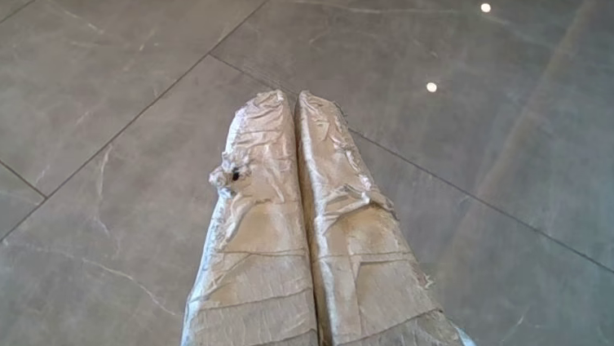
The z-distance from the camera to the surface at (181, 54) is 999 mm.
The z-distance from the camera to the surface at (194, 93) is 944 mm.
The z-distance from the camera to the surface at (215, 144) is 892 mm.
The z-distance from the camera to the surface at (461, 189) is 881 mm.
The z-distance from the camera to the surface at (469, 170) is 906 mm.
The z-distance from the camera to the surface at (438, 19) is 1116 mm.
